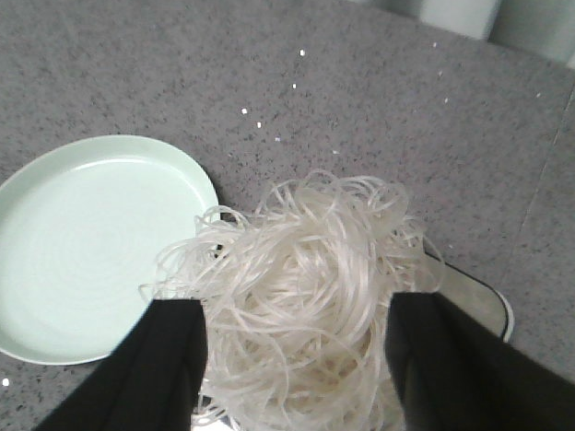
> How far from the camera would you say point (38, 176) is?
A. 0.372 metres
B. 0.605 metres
A.
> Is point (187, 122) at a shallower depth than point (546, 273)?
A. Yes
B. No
B.
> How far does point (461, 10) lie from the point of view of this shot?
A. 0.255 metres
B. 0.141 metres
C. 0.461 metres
C.
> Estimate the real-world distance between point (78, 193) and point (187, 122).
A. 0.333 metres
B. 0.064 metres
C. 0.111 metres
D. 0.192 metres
C.
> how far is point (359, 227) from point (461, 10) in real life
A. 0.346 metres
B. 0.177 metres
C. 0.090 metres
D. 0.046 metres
A.
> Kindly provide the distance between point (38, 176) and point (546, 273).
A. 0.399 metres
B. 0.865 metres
A.
